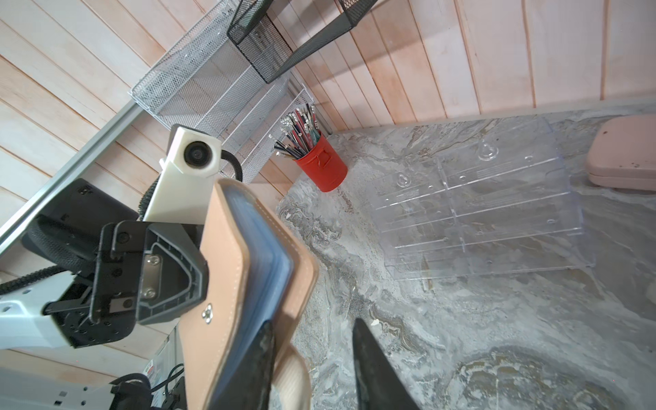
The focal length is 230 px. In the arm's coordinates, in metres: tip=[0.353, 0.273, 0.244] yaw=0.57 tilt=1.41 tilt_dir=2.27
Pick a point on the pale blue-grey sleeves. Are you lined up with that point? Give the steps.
Pale blue-grey sleeves: pixel (270, 259)
Where the gripper would land, going straight down: (316, 332)
Error right in the picture: about -0.004 m
Error up in the picture: about 0.020 m
Picture right, in the arm's axes = (cos(yaw), sin(yaw)) = (cos(0.57), sin(0.57)) = (0.842, 0.540)
Picture up, in the arm's axes = (-sin(yaw), cos(yaw)) = (-0.540, 0.842)
Move = error right * picture right + error up * picture up = -0.004 * (0.842, 0.540) + 0.020 * (-0.540, 0.842) = (-0.014, 0.015) m
Target = tip + move = (0.353, 0.273) + (-0.014, 0.015) = (0.339, 0.288) m
Distance to move = sqrt((-0.014)^2 + 0.015^2) = 0.021 m
Lined up (within 0.02 m)? 0.021 >= 0.02, so no
